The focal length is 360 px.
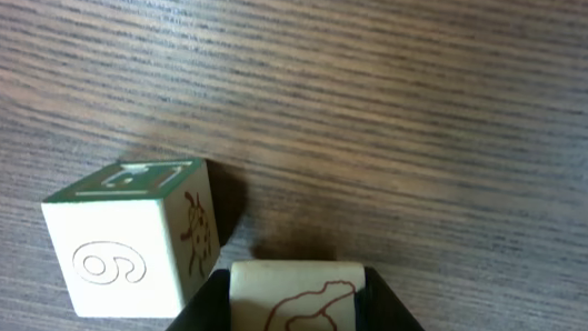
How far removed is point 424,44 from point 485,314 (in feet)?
0.271

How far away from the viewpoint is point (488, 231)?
0.101 m

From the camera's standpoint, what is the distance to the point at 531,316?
0.107 meters

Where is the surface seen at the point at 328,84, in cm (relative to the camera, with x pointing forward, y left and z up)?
(9.3, -0.9, 2.1)

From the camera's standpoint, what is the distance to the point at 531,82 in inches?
3.45

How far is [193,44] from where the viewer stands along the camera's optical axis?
9.3cm

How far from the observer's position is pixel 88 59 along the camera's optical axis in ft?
0.320

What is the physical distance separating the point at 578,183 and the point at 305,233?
7.5 cm

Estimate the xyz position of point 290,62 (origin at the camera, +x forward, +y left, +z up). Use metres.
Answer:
(0.092, 0.001, 0.026)

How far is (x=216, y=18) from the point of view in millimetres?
91

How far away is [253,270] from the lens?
8.0cm

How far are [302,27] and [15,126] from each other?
8.9 cm

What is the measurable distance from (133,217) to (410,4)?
0.079 meters

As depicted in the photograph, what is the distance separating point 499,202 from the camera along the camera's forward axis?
98 millimetres

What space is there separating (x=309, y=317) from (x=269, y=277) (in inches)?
0.48

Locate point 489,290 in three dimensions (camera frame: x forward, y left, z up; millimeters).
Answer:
(106, -58, -37)

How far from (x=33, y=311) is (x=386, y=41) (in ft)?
0.479

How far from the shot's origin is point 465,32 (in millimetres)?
86
